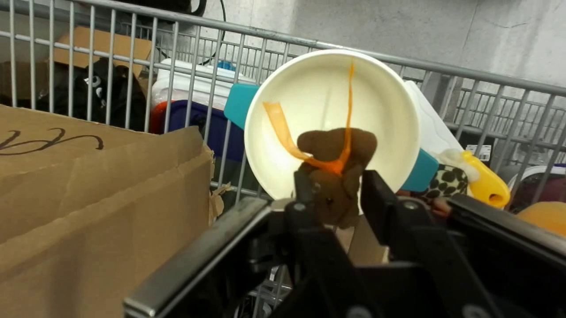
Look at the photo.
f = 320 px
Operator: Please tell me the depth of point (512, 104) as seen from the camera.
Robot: About 838 millimetres
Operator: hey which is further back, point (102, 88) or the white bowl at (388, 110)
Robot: Point (102, 88)
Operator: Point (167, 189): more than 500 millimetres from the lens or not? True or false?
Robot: False
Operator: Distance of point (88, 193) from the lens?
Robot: About 181 millimetres
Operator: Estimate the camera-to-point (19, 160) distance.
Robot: About 209 millimetres
